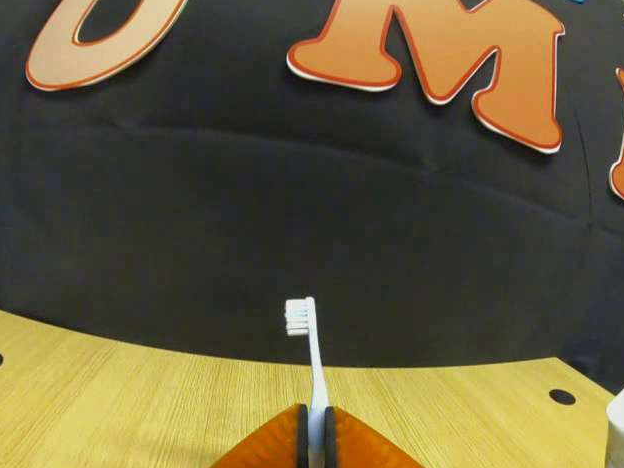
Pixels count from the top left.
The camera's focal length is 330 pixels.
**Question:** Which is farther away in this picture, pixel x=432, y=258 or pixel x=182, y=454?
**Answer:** Pixel x=432, y=258.

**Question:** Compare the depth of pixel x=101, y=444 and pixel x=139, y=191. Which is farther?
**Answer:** Pixel x=139, y=191.

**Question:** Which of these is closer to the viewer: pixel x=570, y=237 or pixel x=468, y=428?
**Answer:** Pixel x=468, y=428.

